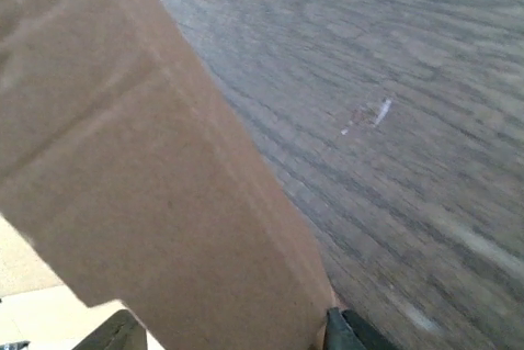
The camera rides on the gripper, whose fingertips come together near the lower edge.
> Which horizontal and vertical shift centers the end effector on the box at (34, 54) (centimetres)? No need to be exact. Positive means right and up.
-3, 6
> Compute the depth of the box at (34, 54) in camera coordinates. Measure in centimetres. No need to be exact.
6
